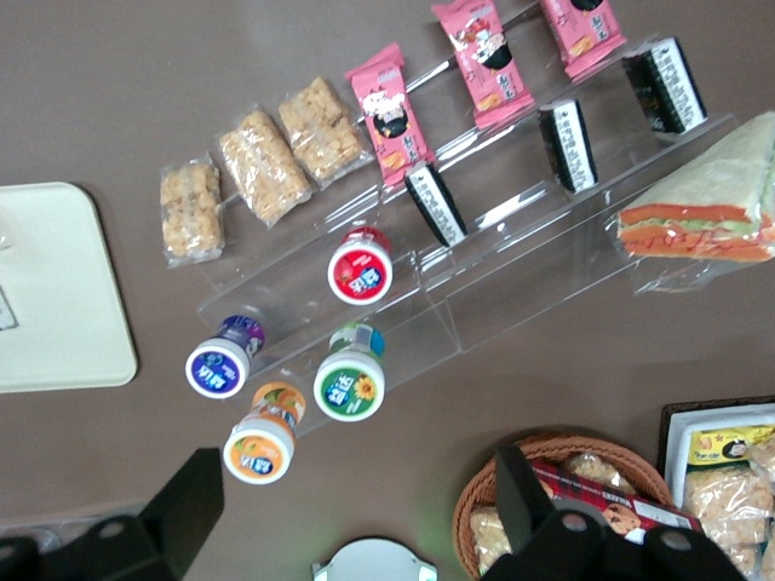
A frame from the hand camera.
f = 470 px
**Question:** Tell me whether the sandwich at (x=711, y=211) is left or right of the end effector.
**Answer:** right

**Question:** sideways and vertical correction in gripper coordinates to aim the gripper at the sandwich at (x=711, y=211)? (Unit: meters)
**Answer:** right by 0.224 meters and up by 0.086 meters

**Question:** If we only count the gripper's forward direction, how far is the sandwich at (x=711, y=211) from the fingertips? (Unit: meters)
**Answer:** 0.170 meters

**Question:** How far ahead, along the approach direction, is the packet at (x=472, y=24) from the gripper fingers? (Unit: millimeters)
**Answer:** 309 millimeters

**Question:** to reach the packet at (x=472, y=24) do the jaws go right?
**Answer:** yep

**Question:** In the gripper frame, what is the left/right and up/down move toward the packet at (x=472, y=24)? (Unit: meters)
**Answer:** right by 0.082 meters and up by 0.262 meters

